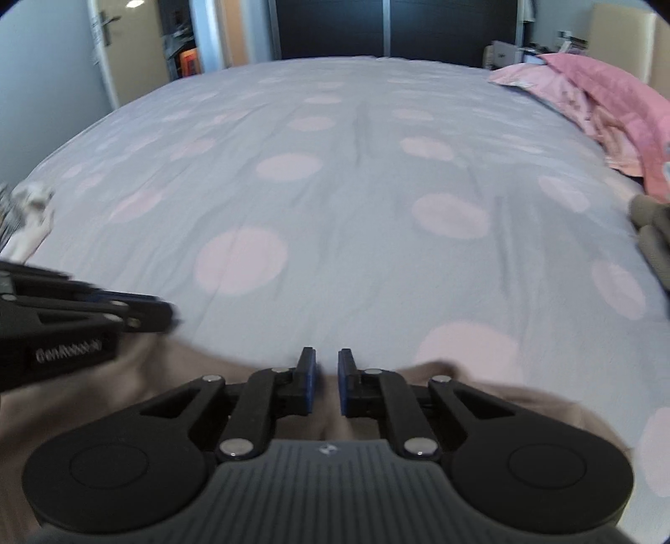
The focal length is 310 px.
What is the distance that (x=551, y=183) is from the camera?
0.308 m

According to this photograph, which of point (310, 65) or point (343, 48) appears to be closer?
point (310, 65)

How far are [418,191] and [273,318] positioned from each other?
0.190m

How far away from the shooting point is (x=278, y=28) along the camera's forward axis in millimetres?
1634

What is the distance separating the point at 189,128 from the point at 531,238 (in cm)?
55.8

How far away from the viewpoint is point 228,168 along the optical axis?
1.119 feet

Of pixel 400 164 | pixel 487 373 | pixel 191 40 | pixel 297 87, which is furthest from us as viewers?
pixel 191 40

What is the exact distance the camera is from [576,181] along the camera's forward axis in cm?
31.8

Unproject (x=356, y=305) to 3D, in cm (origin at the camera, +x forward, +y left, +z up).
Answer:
(19.8, -1.5, -1.5)

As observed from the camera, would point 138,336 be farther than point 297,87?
No

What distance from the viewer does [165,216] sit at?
0.919 ft

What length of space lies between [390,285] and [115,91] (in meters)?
2.124

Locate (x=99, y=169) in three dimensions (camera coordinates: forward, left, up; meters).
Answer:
(0.417, 0.415, 0.202)

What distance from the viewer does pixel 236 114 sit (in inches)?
19.78

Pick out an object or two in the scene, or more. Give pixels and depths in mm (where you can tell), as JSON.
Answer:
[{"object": "grey bedspread", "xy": [356, 201], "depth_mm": 278}, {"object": "pink quilt", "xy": [603, 87]}, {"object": "dark wardrobe", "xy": [389, 27], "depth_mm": 1531}, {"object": "door", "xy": [102, 50]}]

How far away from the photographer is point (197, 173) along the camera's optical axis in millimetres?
340

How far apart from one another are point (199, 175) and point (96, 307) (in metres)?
0.255

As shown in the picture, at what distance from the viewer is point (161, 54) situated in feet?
5.468
